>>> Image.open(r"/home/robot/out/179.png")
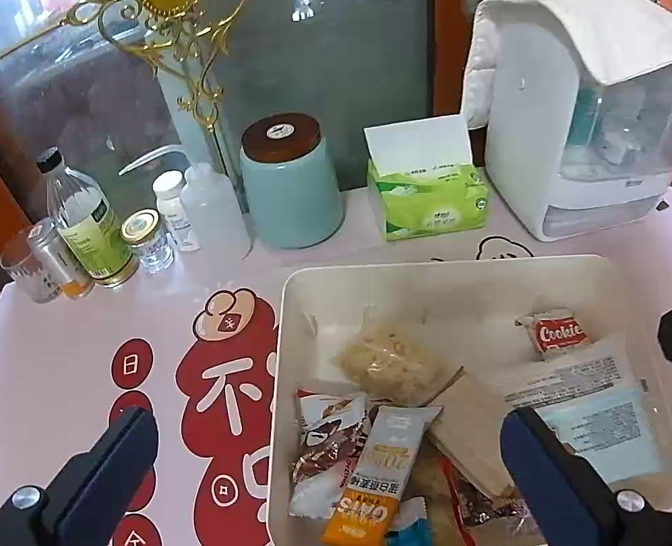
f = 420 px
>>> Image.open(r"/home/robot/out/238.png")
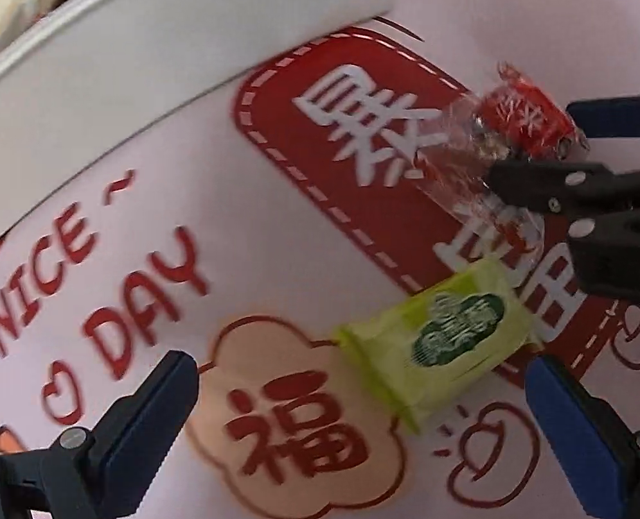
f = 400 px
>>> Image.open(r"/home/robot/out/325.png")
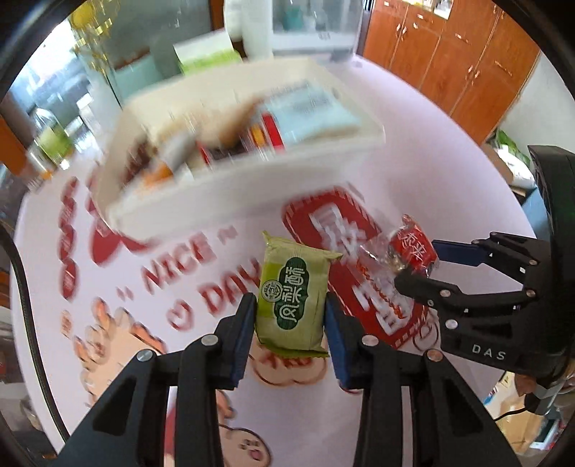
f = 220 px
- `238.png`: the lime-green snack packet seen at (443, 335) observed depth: 12.6 centimetres
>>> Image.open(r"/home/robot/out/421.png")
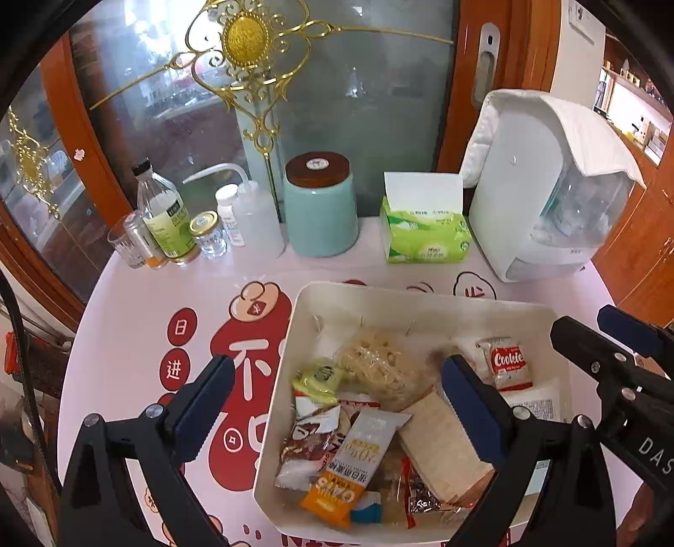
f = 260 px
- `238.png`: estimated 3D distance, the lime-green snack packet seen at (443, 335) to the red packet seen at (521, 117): 9.0 centimetres
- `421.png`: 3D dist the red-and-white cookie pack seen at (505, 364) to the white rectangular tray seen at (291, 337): 25.2 centimetres
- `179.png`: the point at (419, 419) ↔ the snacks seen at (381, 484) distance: 5.8 centimetres
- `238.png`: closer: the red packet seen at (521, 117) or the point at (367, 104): The red packet seen at (521, 117)
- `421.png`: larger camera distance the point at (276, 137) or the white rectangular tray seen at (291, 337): The point at (276, 137)
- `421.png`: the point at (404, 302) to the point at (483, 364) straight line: 13.8 centimetres
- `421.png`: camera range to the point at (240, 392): 27.3 centimetres
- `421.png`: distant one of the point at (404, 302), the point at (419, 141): The point at (419, 141)
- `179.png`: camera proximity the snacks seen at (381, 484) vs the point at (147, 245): The snacks seen at (381, 484)
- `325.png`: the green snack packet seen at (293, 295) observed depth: 10.0 centimetres
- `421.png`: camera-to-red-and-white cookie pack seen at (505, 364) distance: 25.3 centimetres
